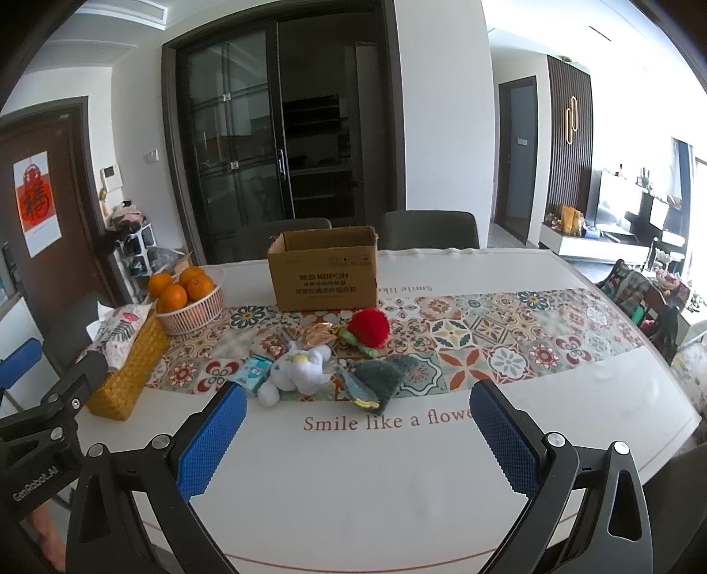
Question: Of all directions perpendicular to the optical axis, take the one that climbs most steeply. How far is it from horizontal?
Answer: About 60 deg.

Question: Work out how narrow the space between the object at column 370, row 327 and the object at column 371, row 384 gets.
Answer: About 5.4 cm.

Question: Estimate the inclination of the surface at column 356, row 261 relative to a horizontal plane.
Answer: About 89 deg.

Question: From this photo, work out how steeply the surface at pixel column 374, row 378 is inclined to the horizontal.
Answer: About 28 deg.

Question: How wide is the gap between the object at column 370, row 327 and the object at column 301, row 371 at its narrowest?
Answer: About 4.8 cm.

